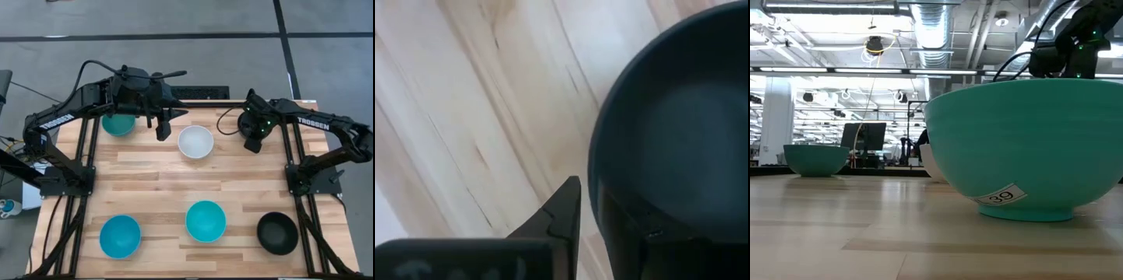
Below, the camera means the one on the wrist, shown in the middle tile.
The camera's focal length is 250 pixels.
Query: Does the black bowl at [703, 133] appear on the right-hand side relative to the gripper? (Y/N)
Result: Y.
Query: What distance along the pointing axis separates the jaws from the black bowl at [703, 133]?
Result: Approx. 6.8 cm.
